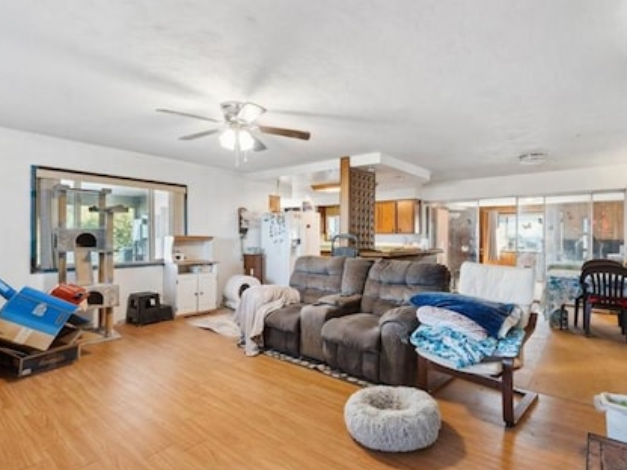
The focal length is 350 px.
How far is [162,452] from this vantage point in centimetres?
209

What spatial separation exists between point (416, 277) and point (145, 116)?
10.4ft

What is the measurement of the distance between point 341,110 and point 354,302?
190 centimetres

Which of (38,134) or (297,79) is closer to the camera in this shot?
(297,79)

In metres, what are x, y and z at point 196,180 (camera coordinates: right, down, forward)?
(-1.90, -0.91, 6.16)

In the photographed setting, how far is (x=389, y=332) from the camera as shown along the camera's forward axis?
8.94ft

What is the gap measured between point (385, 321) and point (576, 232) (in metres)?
5.27

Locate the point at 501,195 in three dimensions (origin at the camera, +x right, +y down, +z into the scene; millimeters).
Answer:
(3775, -784, 6490)

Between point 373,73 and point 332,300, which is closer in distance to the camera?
point 373,73

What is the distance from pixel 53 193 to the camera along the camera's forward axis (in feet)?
15.6

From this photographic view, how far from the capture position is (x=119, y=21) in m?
2.11

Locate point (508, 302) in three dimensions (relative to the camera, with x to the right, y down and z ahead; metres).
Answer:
(1.64, 0.56, 2.68)

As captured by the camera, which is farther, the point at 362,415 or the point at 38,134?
the point at 38,134

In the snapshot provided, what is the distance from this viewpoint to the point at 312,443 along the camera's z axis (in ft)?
6.84

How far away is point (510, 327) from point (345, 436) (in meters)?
1.38

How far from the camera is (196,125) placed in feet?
13.2

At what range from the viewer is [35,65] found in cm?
274

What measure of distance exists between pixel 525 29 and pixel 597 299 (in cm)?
358

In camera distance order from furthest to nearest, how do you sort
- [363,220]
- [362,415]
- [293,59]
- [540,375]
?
[363,220] → [540,375] → [293,59] → [362,415]

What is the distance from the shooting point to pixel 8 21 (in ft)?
7.22

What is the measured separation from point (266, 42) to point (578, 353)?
4219 millimetres

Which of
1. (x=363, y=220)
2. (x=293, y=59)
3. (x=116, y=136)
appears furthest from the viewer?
(x=363, y=220)

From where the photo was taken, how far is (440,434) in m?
2.11
